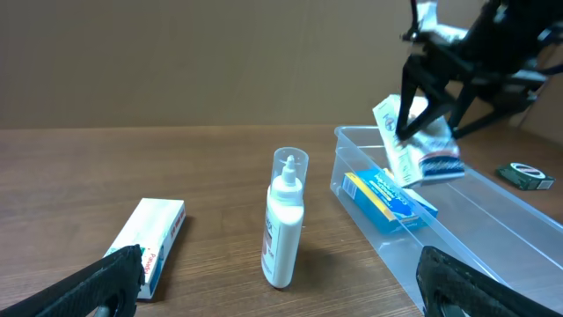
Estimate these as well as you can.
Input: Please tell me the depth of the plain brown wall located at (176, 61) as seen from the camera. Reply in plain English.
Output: Close to 0.534 metres.
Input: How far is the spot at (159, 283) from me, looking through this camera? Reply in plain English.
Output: The camera is 0.275 metres from the spot at (159, 283).
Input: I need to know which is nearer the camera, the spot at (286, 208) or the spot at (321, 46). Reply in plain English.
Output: The spot at (286, 208).
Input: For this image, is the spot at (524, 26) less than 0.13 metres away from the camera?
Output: No
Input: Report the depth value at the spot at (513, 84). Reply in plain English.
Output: 0.258 metres, roughly.
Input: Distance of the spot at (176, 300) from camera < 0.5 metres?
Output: Yes
